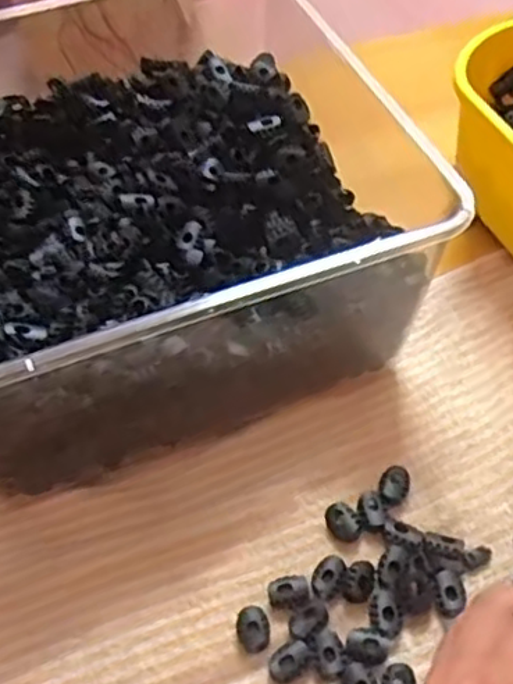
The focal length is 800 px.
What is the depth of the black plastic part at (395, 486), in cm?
46.0
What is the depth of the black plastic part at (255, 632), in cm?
41.4
